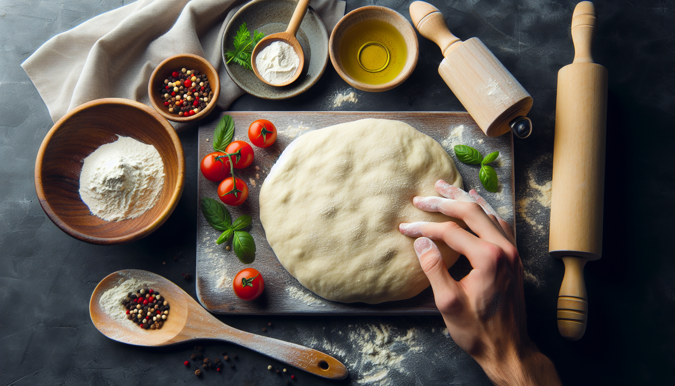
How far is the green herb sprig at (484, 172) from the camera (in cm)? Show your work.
Opposite edges: (495, 151), (494, 192)
Physical span across the line of sight ≈ 4.8 cm
Span in the image = √((495 − 494)² + (192 − 151)²) = 41 px
Focal length ≈ 530 px
Depth = focal length × physical span ÷ span in the image = 530 × 4.8 ÷ 41 = 62.0 cm
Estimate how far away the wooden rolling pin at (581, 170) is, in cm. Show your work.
Opposite edges: (587, 2), (570, 339)
Physical span across the line of sight ≈ 38.0 cm
Span in the image = √((587 − 570)² + (339 − 2)²) = 337 px
Depth = focal length × physical span ÷ span in the image = 530 × 38.0 ÷ 337 = 59.8 cm
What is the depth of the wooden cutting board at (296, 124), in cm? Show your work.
Opposite edges: (197, 211), (516, 211)
Physical span across the line of sight ≈ 37.7 cm
Span in the image = 516 − 197 = 319 px
Depth = focal length × physical span ÷ span in the image = 530 × 37.7 ÷ 319 = 62.6 cm
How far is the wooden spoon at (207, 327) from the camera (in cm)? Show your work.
Opposite edges: (92, 322), (344, 366)
Physical span across the line of sight ≈ 29.7 cm
Span in the image = √((344 − 92)² + (366 − 322)²) = 256 px
Depth = focal length × physical span ÷ span in the image = 530 × 29.7 ÷ 256 = 61.5 cm
